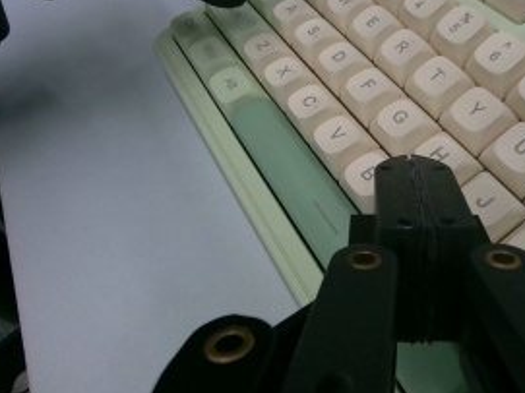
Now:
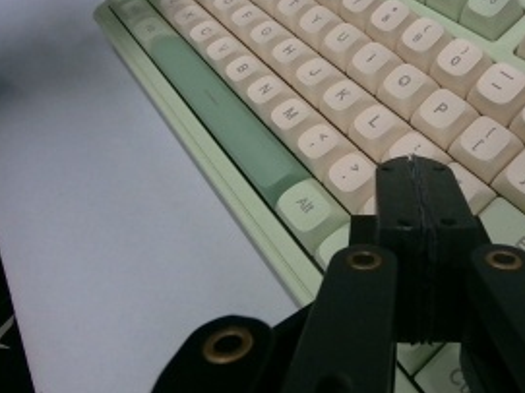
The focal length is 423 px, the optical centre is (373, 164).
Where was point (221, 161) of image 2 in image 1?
hidden
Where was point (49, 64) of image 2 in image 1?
[95, 97]
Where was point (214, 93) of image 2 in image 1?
[330, 211]
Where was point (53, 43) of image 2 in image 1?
[101, 67]
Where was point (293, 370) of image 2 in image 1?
on the gripper
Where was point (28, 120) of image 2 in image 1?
[68, 174]
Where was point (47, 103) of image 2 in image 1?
[92, 152]
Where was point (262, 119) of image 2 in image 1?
hidden
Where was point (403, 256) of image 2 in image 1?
on the gripper
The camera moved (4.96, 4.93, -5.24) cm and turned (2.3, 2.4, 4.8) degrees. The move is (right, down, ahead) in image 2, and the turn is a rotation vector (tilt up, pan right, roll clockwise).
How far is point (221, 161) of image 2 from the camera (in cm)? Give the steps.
In image 1: hidden, so can't triangulate
Depth by eye ≈ 16.2 cm
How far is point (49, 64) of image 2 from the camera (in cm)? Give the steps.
In image 1: (95, 97)
Lens distortion: small
With the camera's turn undone = (95, 97) rotated by (-2.3, -2.4, -4.8) degrees = (66, 137)
Disparity in y = 137 − 64 = 73 px
Pixels from centre = 137 − 164 = -27 px
Depth = (focal length × move down − pixels from centre × move ahead) ÷ disparity = (423 × 4.93 − (-27) × (-5.24)) ÷ 73 = (2085.39 − 141.48) ÷ 73 = 1943.91 ÷ 73 = 26.6 cm
